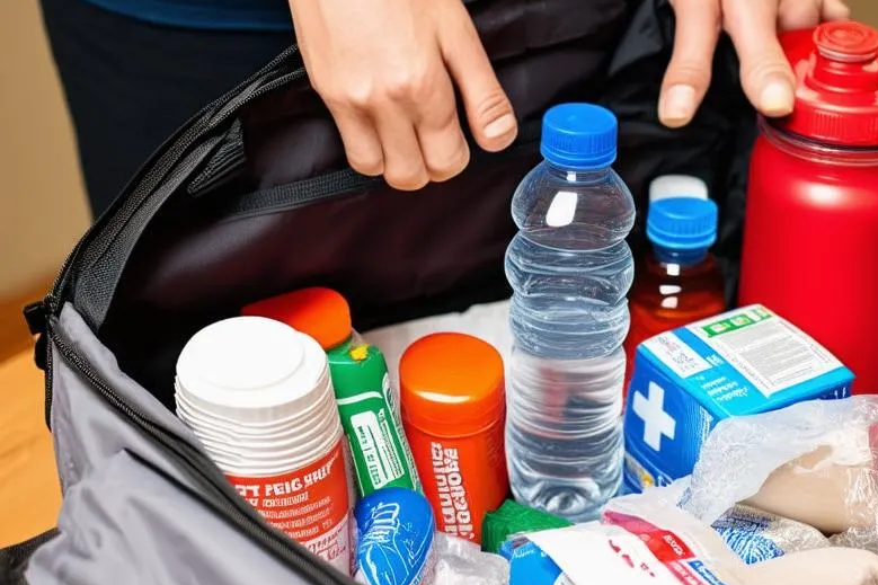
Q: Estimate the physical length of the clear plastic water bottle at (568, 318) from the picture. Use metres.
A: 0.202 meters
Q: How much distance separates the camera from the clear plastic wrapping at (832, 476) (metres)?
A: 0.936 meters
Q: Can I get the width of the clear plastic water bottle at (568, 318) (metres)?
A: 0.058 meters
